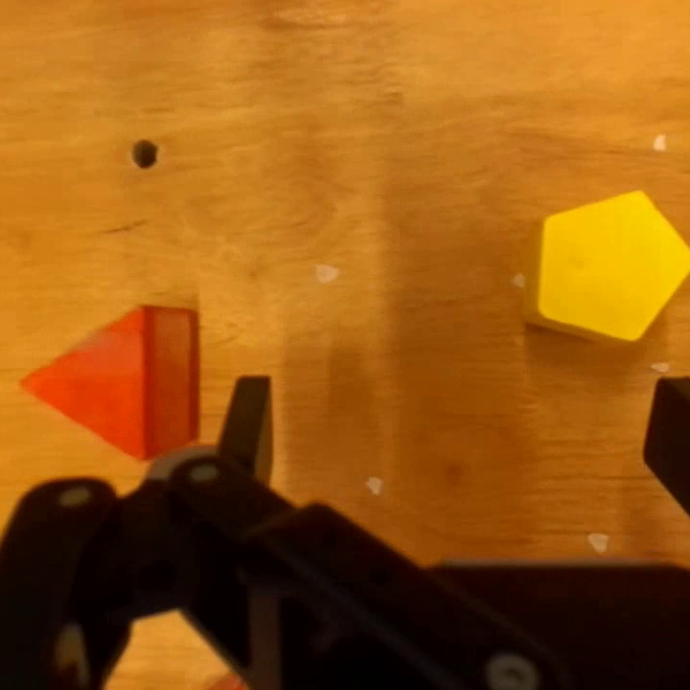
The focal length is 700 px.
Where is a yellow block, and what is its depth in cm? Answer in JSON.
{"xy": [611, 271], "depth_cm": 18.3}
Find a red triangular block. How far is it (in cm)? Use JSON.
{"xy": [113, 383], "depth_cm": 20.5}
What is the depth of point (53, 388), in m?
0.208
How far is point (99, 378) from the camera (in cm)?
20.6
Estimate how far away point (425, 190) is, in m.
0.231
